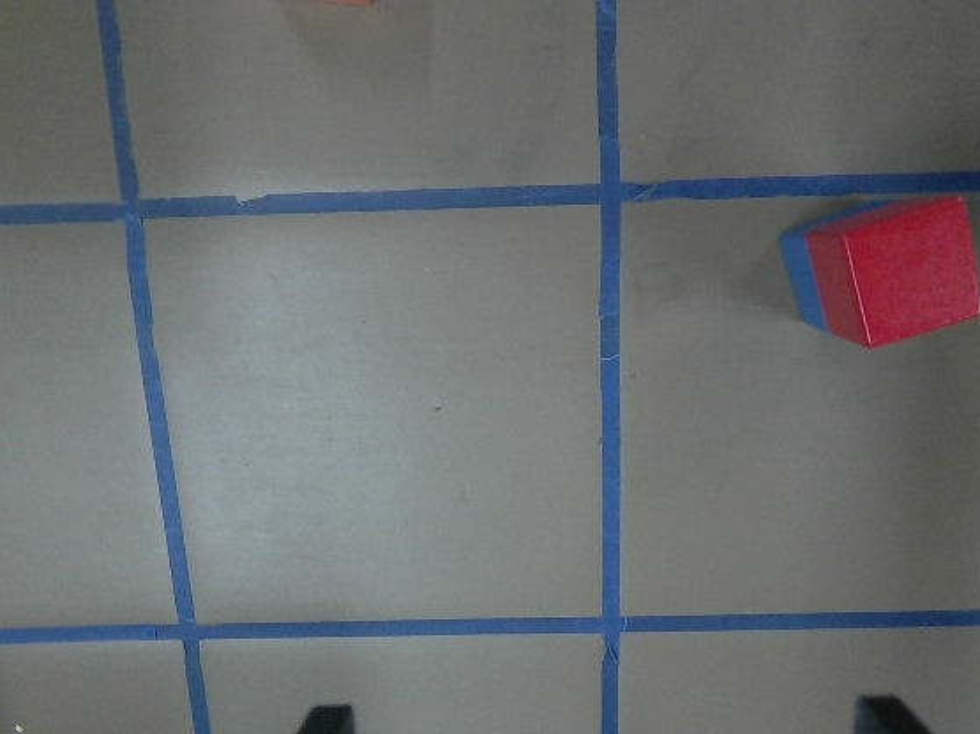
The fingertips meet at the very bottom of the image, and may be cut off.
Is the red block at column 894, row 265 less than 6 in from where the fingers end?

no

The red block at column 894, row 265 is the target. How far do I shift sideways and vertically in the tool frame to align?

5.3 in right, 4.0 in up

